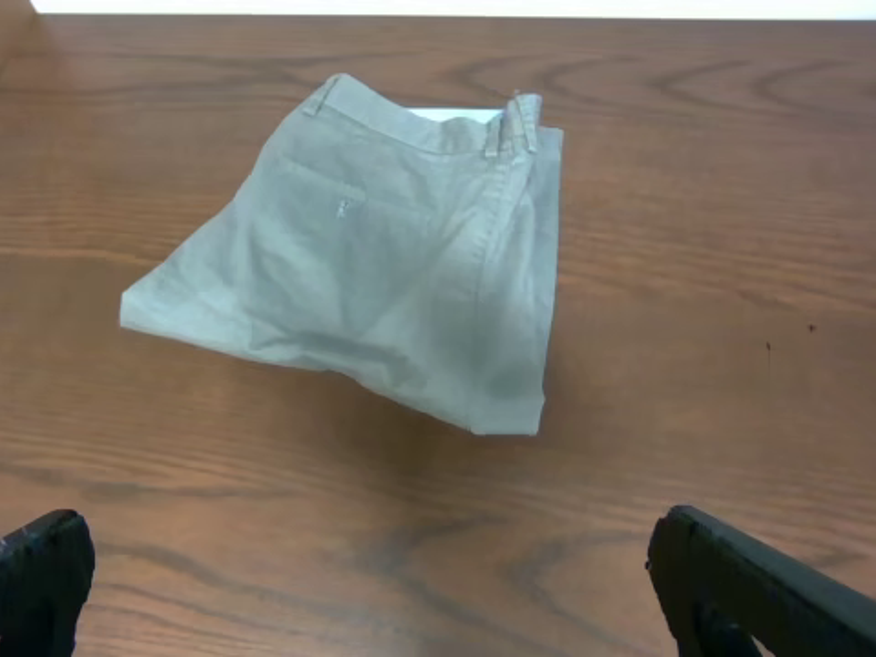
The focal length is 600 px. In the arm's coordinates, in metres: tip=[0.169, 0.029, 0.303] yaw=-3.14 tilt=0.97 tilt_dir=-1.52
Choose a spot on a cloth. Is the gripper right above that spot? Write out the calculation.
Cloth: at (365, 272)
Going straight down, the gripper lands at: (404, 627)
Error right in the image ≈ -0.025 m
Error up in the image ≈ 0.243 m
Image right, in the arm's axes = (cos(yaw), sin(yaw)) = (cos(-3.14), sin(-3.14)) = (-1.000, -0.002)
Image up, in the arm's axes = (-sin(yaw), cos(yaw)) = (0.002, -1.000)
Move = error right × image right + error up × image up = -0.025 × (-1.000, -0.002) + 0.243 × (0.002, -1.000) = (0.025, -0.243) m
New position = tip + move = (0.169, 0.029) + (0.025, -0.243) = (0.194, -0.214) m
Length of the move = √(0.025² + (-0.243)²) = 0.244 m
Lined up (within 0.02 m)? 0.244 ≥ 0.02, so no
